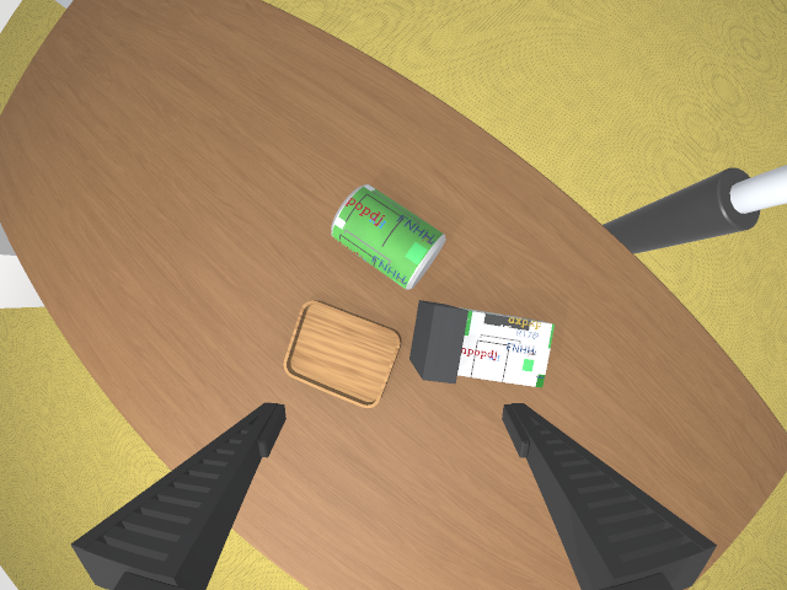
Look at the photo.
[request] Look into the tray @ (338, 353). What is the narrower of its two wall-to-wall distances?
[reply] 9 cm.
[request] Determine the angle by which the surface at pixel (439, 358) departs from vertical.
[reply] 77 degrees.
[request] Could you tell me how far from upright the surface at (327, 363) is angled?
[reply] 90 degrees.
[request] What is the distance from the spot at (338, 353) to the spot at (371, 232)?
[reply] 16 cm.
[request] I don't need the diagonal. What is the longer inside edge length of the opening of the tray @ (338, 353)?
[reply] 12 cm.
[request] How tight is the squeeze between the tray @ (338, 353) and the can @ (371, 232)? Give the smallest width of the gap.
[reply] 5 cm.
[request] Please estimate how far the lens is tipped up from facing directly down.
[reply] 7 degrees.
